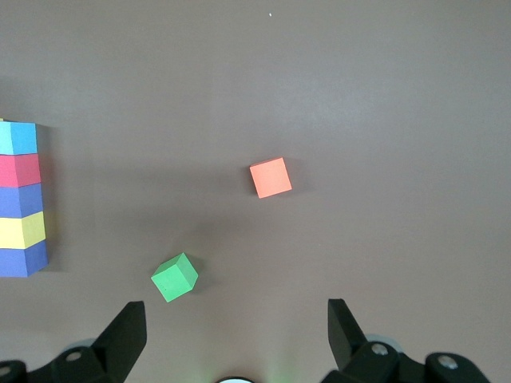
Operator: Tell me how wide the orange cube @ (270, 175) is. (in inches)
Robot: About 2.4 inches
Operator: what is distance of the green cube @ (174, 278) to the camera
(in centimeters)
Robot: About 60.0 centimeters
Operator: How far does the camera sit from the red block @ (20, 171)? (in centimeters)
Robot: About 57.7 centimeters
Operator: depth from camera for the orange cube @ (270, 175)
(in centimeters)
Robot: About 55.8 centimeters
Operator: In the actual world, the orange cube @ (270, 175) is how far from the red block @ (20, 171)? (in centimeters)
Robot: About 47.1 centimeters
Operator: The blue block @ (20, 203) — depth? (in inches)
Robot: About 22.9 inches
